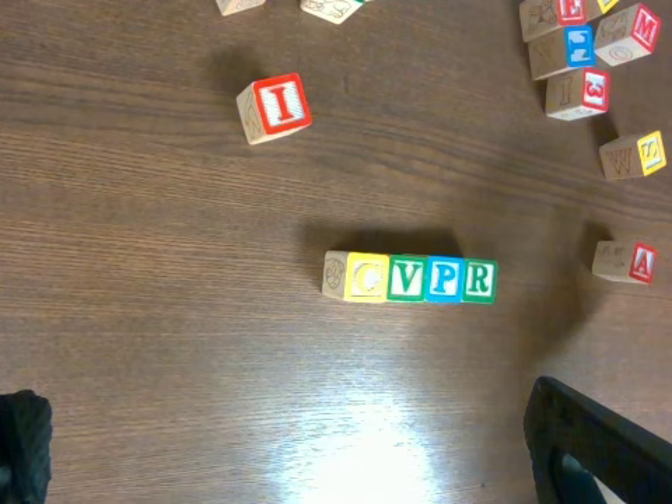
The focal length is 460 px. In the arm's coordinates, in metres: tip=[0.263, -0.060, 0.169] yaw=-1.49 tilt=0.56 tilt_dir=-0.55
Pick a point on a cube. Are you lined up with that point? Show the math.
Cube: pixel (270, 102)
Spot straight below the gripper: (162, 306)
Error right in the image ≈ 0.053 m
Error up in the image ≈ 0.115 m
Image right, in the arm's axes = (cos(yaw), sin(yaw)) = (cos(-1.49), sin(-1.49)) = (0.081, -0.997)
Image up, in the arm's axes = (-sin(yaw), cos(yaw)) = (0.997, 0.081)
Move = error right × image right + error up × image up = 0.053 × (0.081, -0.997) + 0.115 × (0.997, 0.081) = (0.119, -0.044) m
Target = tip + move = (0.263, -0.060) + (0.119, -0.044) = (0.382, -0.104) m
Length of the move = √(0.119² + (-0.044)²) = 0.127 m
Lined up (within 0.02 m)? 0.127 ≥ 0.02, so no
